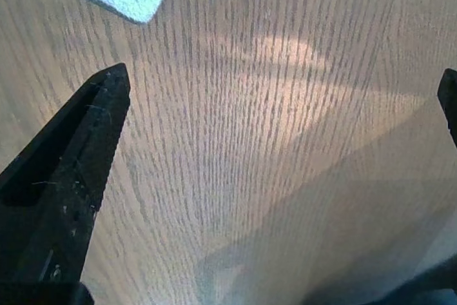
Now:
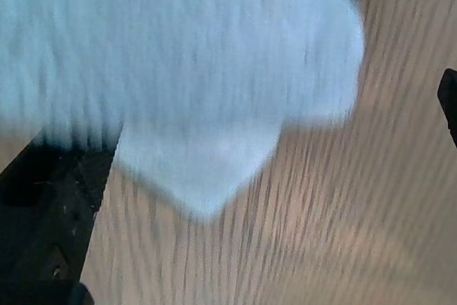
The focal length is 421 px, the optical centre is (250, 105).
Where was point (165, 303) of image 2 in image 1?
[138, 122]
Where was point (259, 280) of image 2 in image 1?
[206, 92]
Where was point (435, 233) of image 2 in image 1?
[334, 34]
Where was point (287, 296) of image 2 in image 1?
[231, 105]
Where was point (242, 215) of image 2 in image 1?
[179, 35]
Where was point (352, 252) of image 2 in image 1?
[273, 59]
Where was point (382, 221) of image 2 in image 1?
[291, 27]
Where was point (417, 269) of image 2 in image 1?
[327, 68]
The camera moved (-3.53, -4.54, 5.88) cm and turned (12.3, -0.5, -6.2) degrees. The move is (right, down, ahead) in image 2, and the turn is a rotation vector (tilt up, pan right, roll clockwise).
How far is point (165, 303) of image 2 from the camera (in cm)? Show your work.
Same point in image 1: (138, 122)
Lens distortion: small
With the camera's turn undone = (138, 122) rotated by (-12.3, 0.5, 6.2) degrees = (133, 202)
Disparity in y = 202 - 303 = -101 px
Pixels from centre = 202 - 105 = 97 px
Depth = (focal length * move down - pixels from centre * move ahead) / disparity = (421 * (-4.54) - 97 * 5.88) / (-101) = (-1911.34 - 570.36) / (-101) = -2481.7 / (-101) = 24.6 cm
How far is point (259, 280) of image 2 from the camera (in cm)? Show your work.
Same point in image 1: (206, 92)
Lens distortion: small
With the camera's turn undone = (206, 92) rotated by (-12.3, 0.5, 6.2) degrees = (206, 178)
Disparity in y = 178 - 280 = -102 px
Pixels from centre = 178 - 105 = 73 px
Depth = (focal length * move down - pixels from centre * move ahead) / disparity = (421 * (-4.54) - 73 * 5.88) / (-102) = (-1911.34 - 429.24) / (-102) = -2340.58 / (-102) = 22.9 cm
